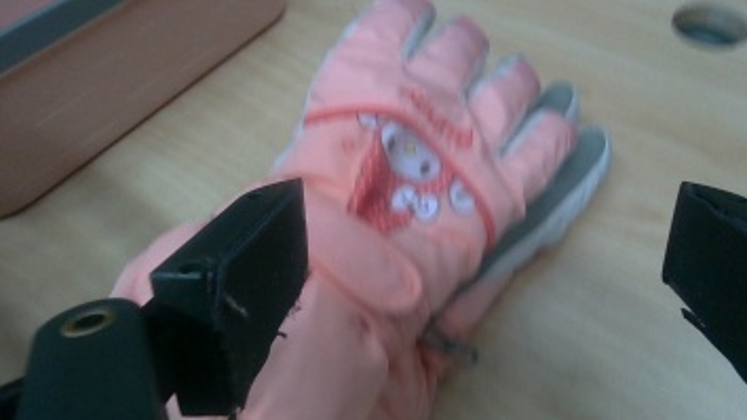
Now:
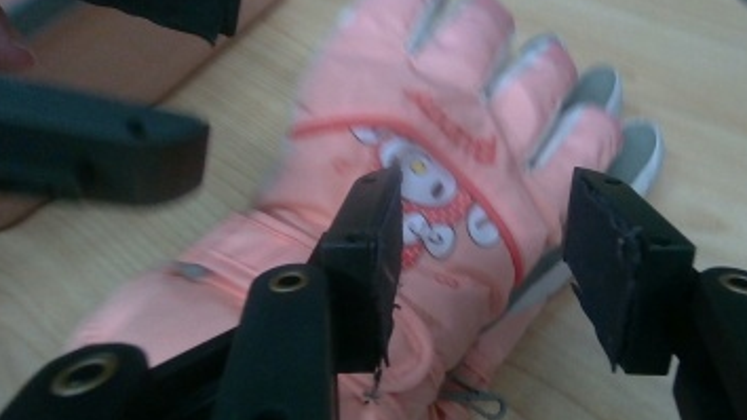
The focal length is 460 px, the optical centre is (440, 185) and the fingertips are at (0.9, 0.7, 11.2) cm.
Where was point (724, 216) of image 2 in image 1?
[664, 209]
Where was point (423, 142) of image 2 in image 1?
[414, 129]
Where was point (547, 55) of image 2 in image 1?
[516, 70]
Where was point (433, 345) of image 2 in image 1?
[422, 284]
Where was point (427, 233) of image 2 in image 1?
[416, 201]
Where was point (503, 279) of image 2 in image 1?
[477, 240]
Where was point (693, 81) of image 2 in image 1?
[638, 99]
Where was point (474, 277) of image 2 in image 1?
[454, 237]
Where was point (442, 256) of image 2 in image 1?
[428, 219]
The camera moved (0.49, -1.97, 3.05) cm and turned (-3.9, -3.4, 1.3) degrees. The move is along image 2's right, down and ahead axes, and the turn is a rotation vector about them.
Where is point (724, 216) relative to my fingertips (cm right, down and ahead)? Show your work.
In image 1: (664, 209)
Lens distortion: small
With the camera's turn undone = (664, 209) rotated by (3.9, 3.4, -1.3) degrees = (699, 172)
Shift in y = 172 - 216 = -44 px
Pixels from centre = 172 - 185 = -13 px
Depth = (focal length * move down - pixels from centre * move ahead) / shift = (460 * (-1.97) - (-13) * 3.05) / (-44) = (-906.2 - (-39.65)) / (-44) = -866.55 / (-44) = 19.7 cm
Right of the camera = (x - centre x) * depth / focal length = (724 - 440) * 19.7 / 460 = 12.2 cm
Down from the camera = (y - centre y) * depth / focal length = (216 - 185) * 19.7 / 460 = 1.3 cm
From the fingertips = (right, down, depth) - fingertips = (12.2, 1.3, 19.7) - (0.9, 0.7, 11.2) = (11.3, 0.6, 8.5) cm
Would closing now pinch that exact spot? no
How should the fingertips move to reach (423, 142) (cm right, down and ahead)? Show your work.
In image 1: (414, 129)
Lens distortion: small
With the camera's turn undone = (414, 129) rotated by (3.9, 3.4, -1.3) degrees = (440, 97)
Shift in y = 97 - 142 = -45 px
Pixels from centre = 97 - 185 = -88 px
Depth = (focal length * move down - pixels from centre * move ahead) / shift = (460 * (-1.97) - (-88) * 3.05) / (-45) = (-906.2 - (-268.4)) / (-45) = -637.8 / (-45) = 14.2 cm
Right of the camera = (x - centre x) * depth / focal length = (423 - 440) * 14.2 / 460 = -0.5 cm
Down from the camera = (y - centre y) * depth / focal length = (142 - 185) * 14.2 / 460 = -1.3 cm
From the fingertips = (right, down, depth) - fingertips = (-0.5, -1.3, 14.2) - (0.9, 0.7, 11.2) = (-1.4, -2.0, 3.0) cm
Would closing now pinch that exact spot? no
